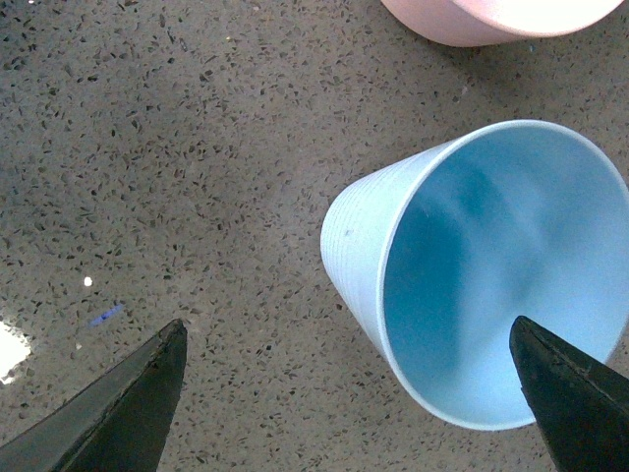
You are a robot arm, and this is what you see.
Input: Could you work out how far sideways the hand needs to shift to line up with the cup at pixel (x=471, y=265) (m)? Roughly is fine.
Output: right: 0.05
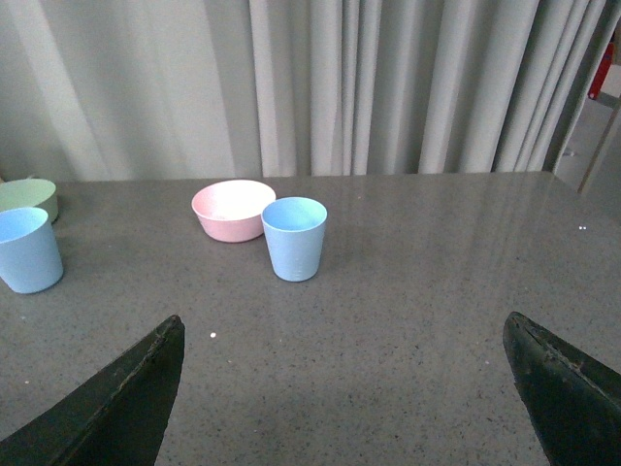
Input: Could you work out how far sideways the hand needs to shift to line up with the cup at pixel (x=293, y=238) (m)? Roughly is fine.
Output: left: 0.03
